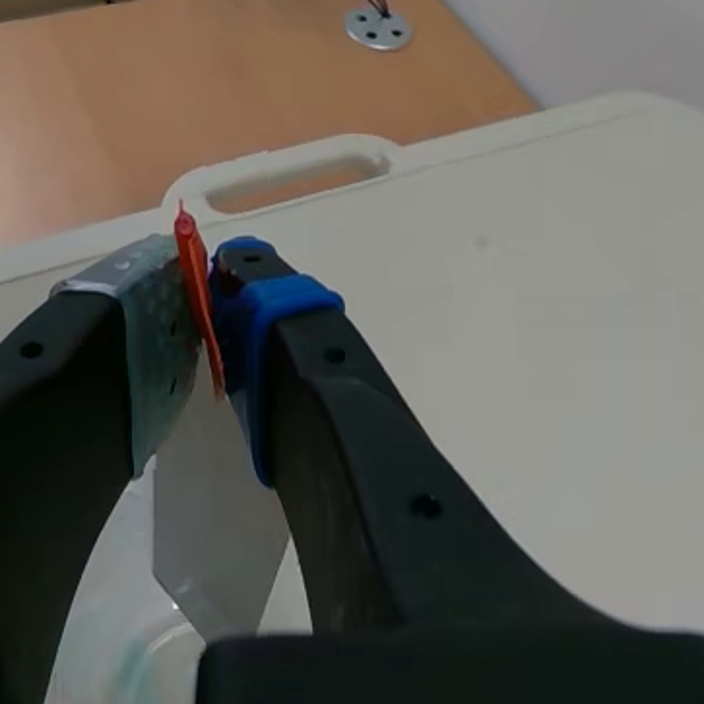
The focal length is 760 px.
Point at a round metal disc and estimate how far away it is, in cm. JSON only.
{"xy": [386, 33], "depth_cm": 83.6}
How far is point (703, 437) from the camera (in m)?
0.326
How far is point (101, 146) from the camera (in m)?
0.695
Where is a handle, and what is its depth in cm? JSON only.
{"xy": [243, 175], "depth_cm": 39.7}
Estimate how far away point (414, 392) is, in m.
0.326
